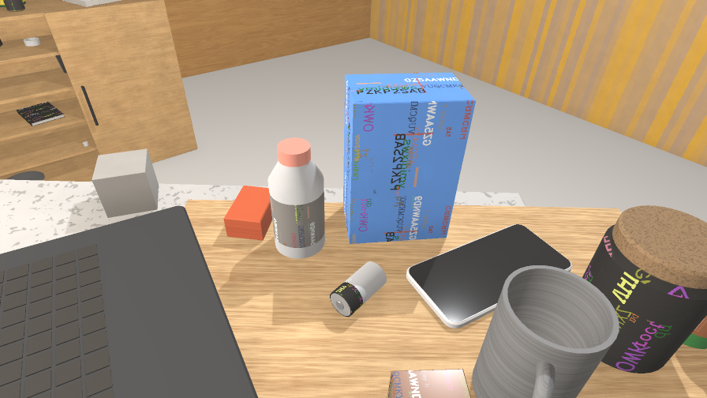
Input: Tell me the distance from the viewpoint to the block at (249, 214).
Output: 17.2 inches
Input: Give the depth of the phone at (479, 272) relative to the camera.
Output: 16.0 inches
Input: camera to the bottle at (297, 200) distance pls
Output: 15.0 inches
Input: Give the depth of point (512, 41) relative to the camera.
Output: 102.8 inches
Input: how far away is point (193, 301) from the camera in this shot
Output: 14.4 inches
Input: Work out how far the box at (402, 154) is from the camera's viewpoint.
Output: 15.1 inches
